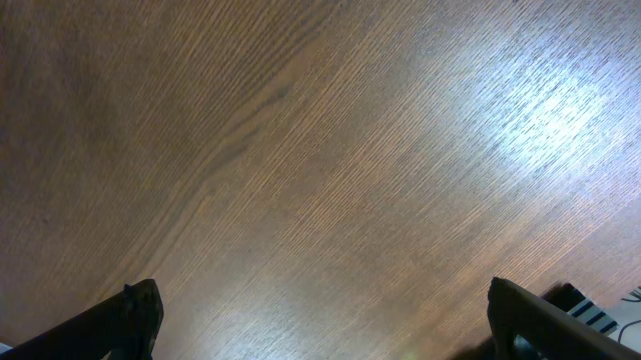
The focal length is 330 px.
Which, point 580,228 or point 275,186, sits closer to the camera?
point 275,186

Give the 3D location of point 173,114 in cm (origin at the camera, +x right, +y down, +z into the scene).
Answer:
(-10.3, -4.6, 23.2)

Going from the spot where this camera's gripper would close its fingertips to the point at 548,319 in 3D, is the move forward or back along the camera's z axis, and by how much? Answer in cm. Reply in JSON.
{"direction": "back", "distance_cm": 2.6}

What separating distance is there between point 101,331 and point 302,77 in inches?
7.46

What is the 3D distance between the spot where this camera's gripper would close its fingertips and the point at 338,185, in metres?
0.17

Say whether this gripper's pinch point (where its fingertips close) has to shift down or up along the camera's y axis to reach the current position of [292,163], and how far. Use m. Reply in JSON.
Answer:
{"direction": "up", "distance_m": 0.047}

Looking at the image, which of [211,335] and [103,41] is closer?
[103,41]

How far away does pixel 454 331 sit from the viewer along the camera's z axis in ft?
1.07

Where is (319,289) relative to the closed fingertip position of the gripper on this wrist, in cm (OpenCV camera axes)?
(0.2, 6.7, 20.4)

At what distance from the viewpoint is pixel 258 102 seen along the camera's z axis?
0.23 m

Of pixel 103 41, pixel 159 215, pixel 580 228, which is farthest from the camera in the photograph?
pixel 580 228

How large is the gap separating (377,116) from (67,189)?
0.25 m

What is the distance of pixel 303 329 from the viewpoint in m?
0.32

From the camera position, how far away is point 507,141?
9.84 inches

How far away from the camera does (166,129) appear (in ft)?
0.78

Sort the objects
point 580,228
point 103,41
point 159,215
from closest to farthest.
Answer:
point 103,41
point 159,215
point 580,228

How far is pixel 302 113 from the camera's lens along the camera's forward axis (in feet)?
0.77

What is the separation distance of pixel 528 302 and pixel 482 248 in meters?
0.24

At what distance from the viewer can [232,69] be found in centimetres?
22.2

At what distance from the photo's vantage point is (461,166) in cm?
25.7

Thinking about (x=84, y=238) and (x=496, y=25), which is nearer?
(x=496, y=25)

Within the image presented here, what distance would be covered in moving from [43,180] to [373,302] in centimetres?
29.4

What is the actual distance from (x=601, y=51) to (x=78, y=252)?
434 mm

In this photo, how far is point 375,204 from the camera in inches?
10.51

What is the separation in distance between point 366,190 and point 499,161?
10.8 centimetres

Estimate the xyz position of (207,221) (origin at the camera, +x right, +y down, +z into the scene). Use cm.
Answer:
(-9.0, 3.5, 26.7)

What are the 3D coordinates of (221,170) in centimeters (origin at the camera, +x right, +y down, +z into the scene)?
(-7.4, -0.6, 25.0)
